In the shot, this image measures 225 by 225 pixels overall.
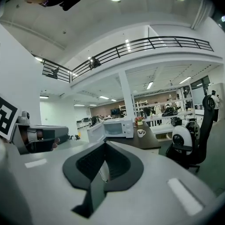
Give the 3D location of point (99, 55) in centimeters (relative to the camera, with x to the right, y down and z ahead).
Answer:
(-53.7, -245.6, 231.3)

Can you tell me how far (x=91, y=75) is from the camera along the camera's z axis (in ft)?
7.034

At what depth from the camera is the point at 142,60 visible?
5.182 feet

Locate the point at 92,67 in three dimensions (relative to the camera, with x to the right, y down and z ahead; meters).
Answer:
(-0.800, -1.895, 2.411)

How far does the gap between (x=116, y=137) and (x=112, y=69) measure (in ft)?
6.551

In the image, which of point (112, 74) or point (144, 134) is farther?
point (112, 74)

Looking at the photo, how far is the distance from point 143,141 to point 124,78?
1757 millimetres

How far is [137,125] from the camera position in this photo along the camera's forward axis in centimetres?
135.7

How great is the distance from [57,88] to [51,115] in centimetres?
149.6

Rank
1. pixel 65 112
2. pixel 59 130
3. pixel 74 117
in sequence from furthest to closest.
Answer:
pixel 74 117 > pixel 65 112 > pixel 59 130

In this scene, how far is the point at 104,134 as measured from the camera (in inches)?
37.52

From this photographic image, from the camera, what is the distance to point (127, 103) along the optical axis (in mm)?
1862

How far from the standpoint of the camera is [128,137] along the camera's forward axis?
82.4cm

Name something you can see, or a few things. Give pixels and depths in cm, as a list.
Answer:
- microwave [114,128]: 98.7 cm
- cup [141,132]: 79.2 cm

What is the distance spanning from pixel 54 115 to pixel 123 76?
12.239 feet

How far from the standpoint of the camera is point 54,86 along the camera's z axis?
79.96 inches

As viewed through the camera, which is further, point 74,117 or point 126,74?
point 74,117

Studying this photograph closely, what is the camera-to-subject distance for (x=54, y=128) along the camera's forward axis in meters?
0.120
